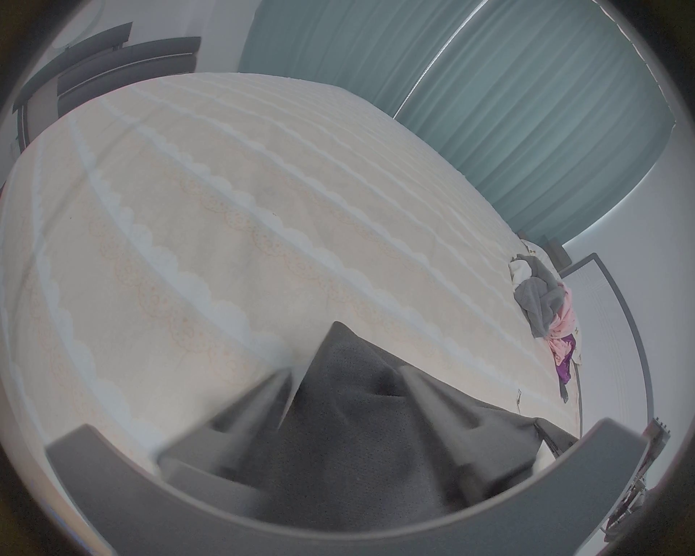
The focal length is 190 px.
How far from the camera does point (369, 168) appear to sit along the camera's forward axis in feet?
0.856

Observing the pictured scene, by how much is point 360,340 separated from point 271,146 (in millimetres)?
226

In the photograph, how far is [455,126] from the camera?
3.040 ft

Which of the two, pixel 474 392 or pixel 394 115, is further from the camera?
pixel 394 115

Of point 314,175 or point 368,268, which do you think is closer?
point 368,268

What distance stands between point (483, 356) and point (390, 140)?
0.544m

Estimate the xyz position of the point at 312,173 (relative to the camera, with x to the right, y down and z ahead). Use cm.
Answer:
(-3.8, -11.7, 18.9)

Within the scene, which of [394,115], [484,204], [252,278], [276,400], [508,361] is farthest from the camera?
[394,115]

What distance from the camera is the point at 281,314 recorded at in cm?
10.6

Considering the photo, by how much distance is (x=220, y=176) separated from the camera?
131 millimetres

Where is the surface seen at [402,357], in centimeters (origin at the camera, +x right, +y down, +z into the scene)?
(4.0, 5.8, 12.9)

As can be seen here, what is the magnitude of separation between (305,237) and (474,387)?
8.36 inches

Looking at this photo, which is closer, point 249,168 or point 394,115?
point 249,168

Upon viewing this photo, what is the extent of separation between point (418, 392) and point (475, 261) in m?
0.291

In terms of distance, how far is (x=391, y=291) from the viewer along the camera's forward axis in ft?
0.511

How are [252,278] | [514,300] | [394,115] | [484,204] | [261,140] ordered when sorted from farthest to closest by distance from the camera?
[394,115], [484,204], [514,300], [261,140], [252,278]

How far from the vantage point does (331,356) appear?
0.110m

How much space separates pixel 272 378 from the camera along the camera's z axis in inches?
3.36

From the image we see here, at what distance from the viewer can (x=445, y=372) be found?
0.464ft

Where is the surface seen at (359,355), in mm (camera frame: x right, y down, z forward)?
(8, 51, 119)

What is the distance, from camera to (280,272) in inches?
4.65

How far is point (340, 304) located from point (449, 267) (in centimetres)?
17.3

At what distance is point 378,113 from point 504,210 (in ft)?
3.929
